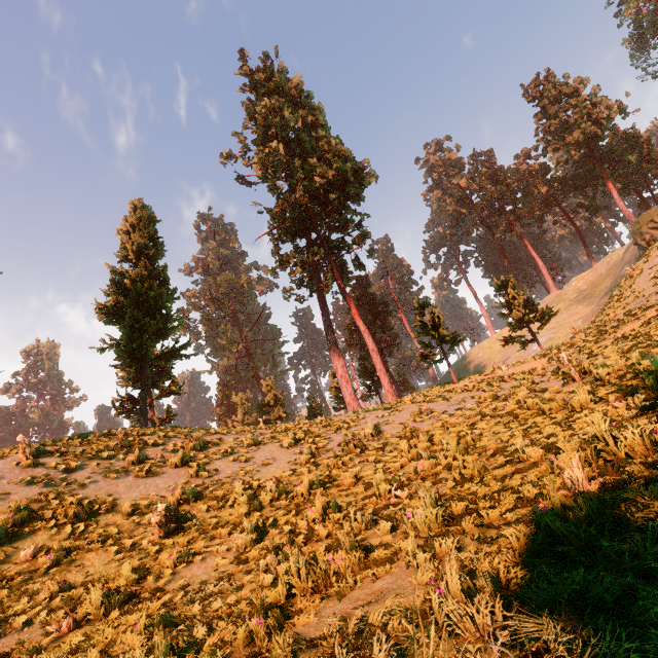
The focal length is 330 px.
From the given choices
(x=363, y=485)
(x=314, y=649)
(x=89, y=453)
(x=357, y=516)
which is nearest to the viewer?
(x=314, y=649)

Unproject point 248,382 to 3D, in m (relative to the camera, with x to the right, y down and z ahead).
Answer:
(-17.16, 11.47, 69.94)

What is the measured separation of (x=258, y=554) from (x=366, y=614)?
3.39 metres

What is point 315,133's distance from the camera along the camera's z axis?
32906 mm

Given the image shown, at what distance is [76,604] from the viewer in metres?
5.02

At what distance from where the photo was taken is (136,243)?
20.8 metres

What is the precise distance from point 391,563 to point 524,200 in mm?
69889

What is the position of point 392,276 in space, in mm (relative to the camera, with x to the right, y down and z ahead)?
(14282, -11960, 74312)

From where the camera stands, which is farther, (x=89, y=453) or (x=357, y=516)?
(x=89, y=453)

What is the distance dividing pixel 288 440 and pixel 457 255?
2930 inches

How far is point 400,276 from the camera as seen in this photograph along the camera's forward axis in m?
73.2

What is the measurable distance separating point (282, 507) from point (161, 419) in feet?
67.4

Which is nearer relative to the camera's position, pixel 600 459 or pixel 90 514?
pixel 600 459

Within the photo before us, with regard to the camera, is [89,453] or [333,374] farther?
[333,374]

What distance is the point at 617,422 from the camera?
4.53m

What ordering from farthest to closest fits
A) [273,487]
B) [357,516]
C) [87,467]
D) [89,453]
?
[89,453], [87,467], [273,487], [357,516]

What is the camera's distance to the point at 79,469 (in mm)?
9867

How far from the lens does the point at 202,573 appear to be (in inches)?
210

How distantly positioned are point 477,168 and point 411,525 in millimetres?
73150

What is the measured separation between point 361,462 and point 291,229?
25502 mm

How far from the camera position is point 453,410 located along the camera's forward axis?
38.0 feet

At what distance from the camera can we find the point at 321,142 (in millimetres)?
32656

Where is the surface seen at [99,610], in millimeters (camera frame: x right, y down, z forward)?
(-3162, 3869, 4527)
